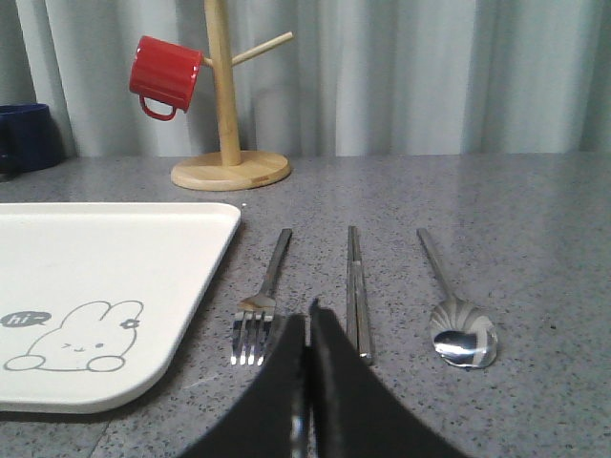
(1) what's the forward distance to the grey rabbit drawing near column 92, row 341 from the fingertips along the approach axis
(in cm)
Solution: 13.9cm
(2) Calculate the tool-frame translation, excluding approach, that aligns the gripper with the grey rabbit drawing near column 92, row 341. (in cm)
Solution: left: 12.9cm / down: 9.6cm
